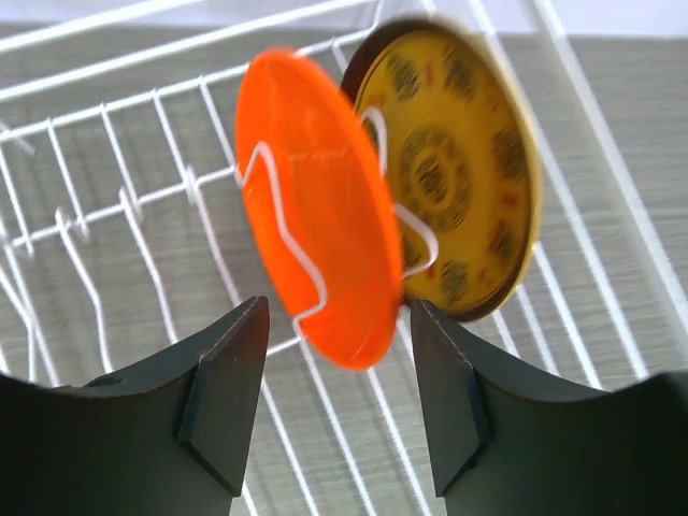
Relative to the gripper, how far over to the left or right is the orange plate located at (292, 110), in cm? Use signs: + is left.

+2.0

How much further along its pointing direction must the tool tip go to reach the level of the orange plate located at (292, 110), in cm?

7.9

